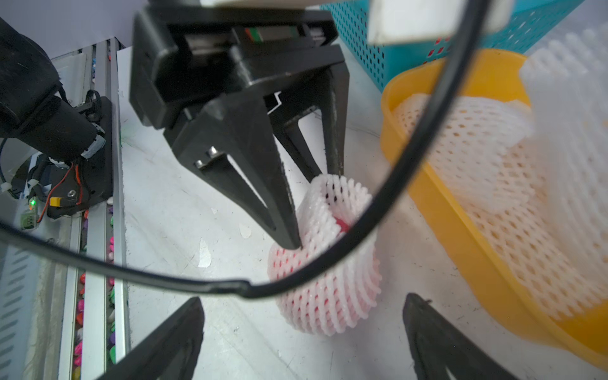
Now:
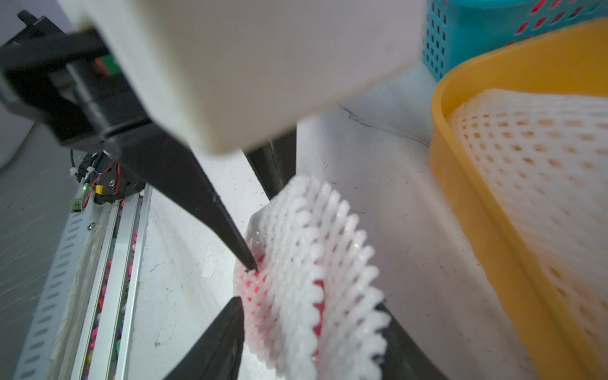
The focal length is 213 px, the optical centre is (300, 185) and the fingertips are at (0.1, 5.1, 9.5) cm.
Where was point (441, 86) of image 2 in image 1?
[387, 90]
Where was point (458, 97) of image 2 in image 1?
[397, 99]
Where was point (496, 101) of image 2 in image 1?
[421, 101]
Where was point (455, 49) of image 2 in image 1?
[391, 65]
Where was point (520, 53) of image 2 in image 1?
[431, 69]
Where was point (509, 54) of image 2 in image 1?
[427, 69]
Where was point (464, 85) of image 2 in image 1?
[400, 90]
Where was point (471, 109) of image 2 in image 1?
[406, 107]
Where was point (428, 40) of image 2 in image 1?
[371, 57]
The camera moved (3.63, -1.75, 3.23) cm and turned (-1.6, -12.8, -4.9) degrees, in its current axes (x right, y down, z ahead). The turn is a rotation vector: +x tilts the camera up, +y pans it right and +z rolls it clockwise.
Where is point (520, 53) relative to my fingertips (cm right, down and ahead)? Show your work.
Same point in image 1: (431, 69)
Lens distortion: small
Without the rotation = (431, 69) rotated by (1.6, 12.8, 4.9) degrees = (525, 53)
Parallax in x = 525 - 520 = 5 px, too small to triangulate
Estimated depth ≈ 15.0 cm
Right of the camera ≈ 15.6 cm
Down from the camera ≈ -8.7 cm
From the fingertips = (right, down, depth) - fingertips = (15.6, -8.7, 15.0) - (0.1, 5.1, 9.5) = (15.5, -13.8, 5.5) cm
Is that point where the fingertips would close? no
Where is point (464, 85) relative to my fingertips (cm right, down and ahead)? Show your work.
Same point in image 1: (400, 90)
Lens distortion: small, but non-square pixels can throw off triangulation
Estimated depth ≈ 16.2 cm
Right of the camera ≈ 12.5 cm
Down from the camera ≈ -7.1 cm
From the fingertips = (right, down, depth) - fingertips = (12.5, -7.1, 16.2) - (0.1, 5.1, 9.5) = (12.4, -12.2, 6.7) cm
Is that point where the fingertips would close? no
